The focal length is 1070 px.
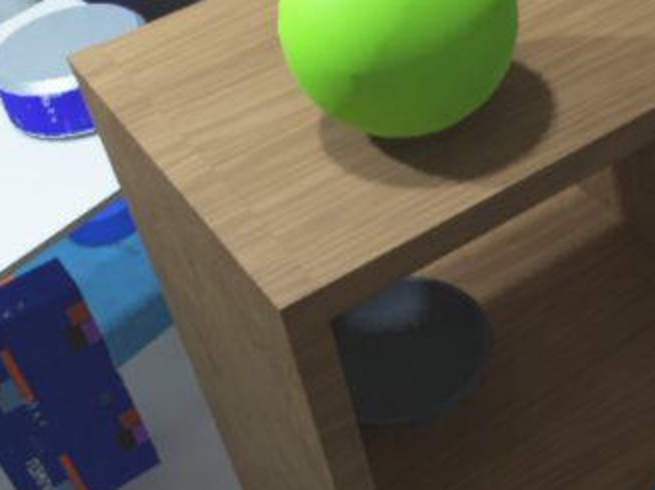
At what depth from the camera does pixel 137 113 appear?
384mm

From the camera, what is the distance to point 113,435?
2.431 feet

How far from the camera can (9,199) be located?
0.535 metres

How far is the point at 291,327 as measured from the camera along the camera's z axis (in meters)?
0.300

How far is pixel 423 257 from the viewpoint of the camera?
313 mm

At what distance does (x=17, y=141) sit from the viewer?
1.884ft

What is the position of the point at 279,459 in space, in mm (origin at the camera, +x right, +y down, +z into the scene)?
(-19, 84, 425)

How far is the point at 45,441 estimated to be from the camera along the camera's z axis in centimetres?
71.2

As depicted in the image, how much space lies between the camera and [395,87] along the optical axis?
1.001 feet

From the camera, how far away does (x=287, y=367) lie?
1.057 ft
